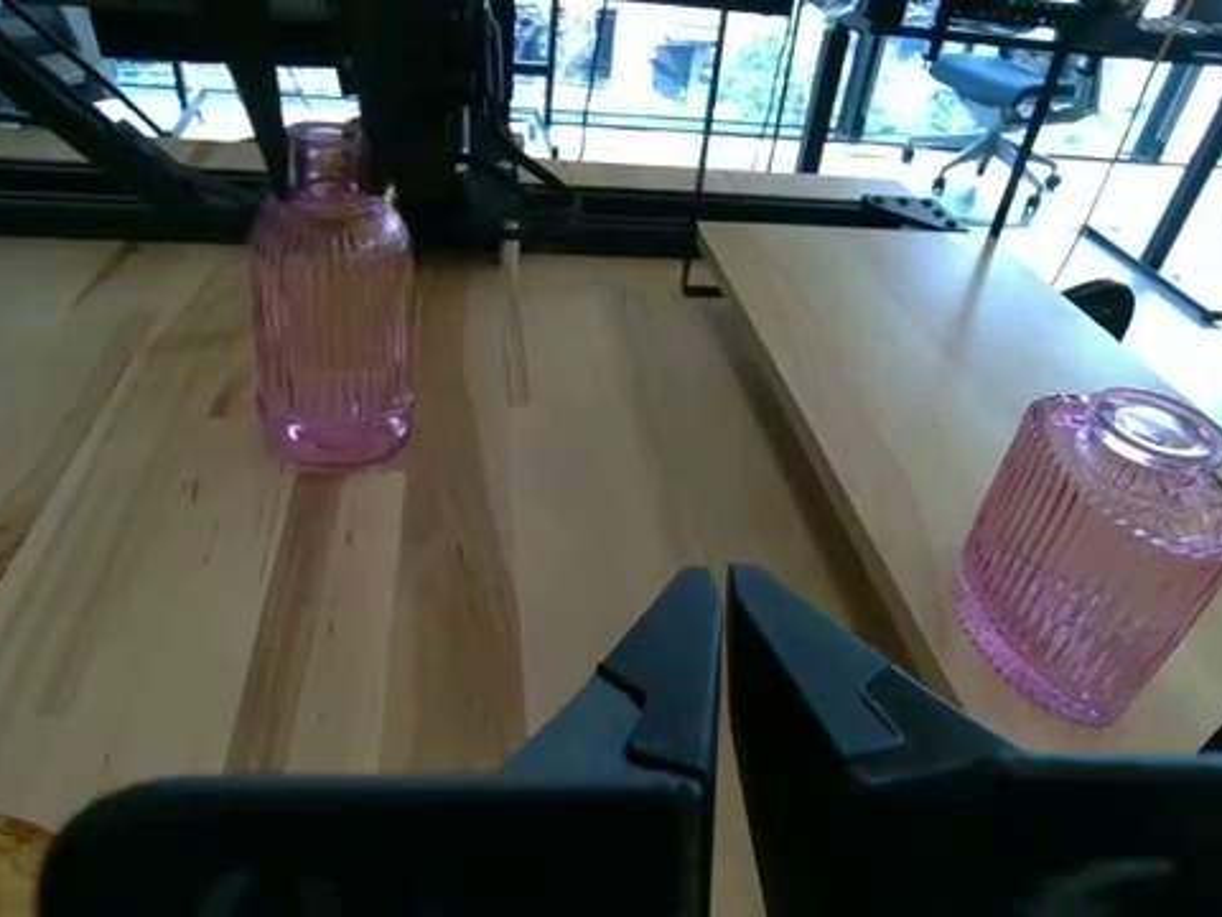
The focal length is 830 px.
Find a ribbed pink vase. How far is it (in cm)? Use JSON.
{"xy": [1111, 538], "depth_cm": 20.1}
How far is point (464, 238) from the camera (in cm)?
51.7
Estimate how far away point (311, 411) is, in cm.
34.0
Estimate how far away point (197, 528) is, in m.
0.311
